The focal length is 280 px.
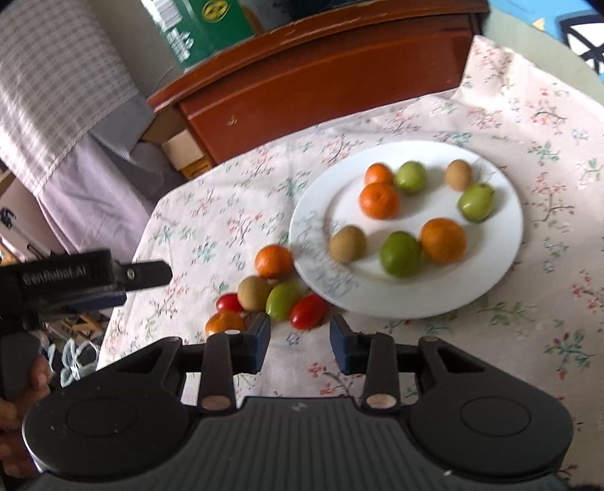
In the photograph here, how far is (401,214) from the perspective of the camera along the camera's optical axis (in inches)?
9.22

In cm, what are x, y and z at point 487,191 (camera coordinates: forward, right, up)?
(18.0, 14.8, 4.9)

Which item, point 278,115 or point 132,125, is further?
point 132,125

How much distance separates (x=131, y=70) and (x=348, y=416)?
948mm

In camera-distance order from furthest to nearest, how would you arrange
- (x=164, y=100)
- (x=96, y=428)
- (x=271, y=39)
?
(x=164, y=100) → (x=271, y=39) → (x=96, y=428)

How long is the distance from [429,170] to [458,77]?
0.203 meters

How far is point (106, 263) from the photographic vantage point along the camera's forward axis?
0.115m

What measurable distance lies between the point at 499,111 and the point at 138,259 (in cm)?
55.1

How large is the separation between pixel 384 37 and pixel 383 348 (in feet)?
1.203

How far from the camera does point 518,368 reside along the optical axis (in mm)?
124

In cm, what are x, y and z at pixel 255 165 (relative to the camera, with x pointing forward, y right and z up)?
(39.6, -6.2, 12.9)

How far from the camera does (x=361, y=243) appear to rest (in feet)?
0.692

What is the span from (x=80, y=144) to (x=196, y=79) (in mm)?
336

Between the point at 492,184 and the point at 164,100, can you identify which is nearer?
the point at 492,184

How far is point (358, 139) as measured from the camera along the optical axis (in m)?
0.326

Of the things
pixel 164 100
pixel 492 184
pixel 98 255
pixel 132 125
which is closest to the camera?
pixel 98 255

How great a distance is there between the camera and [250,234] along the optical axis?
0.993ft

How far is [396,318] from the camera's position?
171mm

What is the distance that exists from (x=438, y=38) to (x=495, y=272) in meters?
0.319

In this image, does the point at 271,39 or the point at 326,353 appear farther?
the point at 271,39

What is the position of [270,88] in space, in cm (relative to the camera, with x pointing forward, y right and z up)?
(33.2, -3.7, 22.4)

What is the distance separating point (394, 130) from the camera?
32.6cm

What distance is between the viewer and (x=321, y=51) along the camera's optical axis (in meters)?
0.291
